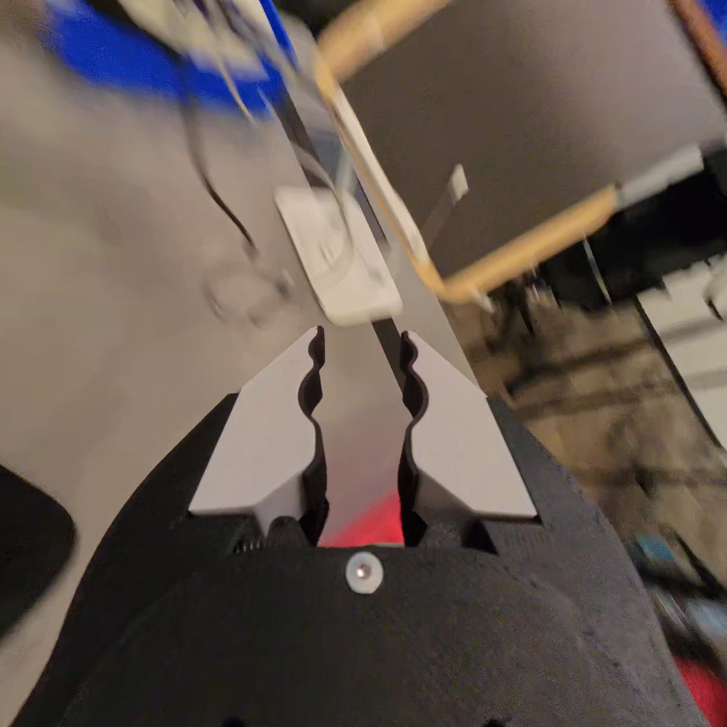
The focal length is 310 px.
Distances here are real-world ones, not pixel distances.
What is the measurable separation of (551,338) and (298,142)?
7.730 feet

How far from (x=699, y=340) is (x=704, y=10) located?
3.423m

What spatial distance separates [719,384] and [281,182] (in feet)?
14.725

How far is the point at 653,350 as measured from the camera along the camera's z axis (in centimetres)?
340.8

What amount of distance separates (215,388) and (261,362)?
6.4cm

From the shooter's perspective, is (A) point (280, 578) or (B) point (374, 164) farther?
(B) point (374, 164)

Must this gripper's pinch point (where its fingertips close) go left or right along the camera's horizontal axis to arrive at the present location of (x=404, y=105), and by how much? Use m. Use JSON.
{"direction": "right", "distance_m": 0.047}

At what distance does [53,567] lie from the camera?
244mm

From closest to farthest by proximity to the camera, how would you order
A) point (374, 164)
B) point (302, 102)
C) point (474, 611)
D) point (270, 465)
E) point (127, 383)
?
point (474, 611), point (270, 465), point (127, 383), point (374, 164), point (302, 102)

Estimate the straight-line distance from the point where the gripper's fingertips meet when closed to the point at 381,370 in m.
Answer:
0.343

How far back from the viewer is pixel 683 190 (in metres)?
1.394

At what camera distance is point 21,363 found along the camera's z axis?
284mm

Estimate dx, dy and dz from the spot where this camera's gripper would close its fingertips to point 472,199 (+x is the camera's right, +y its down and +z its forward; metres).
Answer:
(0.126, -0.175, 0.201)

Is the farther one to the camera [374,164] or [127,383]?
[374,164]

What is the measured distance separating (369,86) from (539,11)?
0.203 m

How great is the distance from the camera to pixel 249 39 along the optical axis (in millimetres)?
226

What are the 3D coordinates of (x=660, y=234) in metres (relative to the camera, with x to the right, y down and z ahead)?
(1.426, -0.617, 1.464)

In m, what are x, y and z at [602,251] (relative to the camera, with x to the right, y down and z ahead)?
(1.290, -0.602, 1.645)

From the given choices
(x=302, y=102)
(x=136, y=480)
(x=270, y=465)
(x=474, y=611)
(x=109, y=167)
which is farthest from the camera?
(x=302, y=102)

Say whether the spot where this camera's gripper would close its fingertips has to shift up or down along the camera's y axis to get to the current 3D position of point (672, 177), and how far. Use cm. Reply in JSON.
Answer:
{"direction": "up", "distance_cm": 85.7}

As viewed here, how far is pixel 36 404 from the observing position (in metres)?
0.281

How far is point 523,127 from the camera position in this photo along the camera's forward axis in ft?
1.129

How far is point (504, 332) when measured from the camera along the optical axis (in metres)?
1.883

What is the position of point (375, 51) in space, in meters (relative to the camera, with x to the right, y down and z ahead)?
(0.014, -0.365, 0.357)

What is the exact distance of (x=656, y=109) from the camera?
0.344m

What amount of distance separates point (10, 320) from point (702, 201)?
222.5 cm
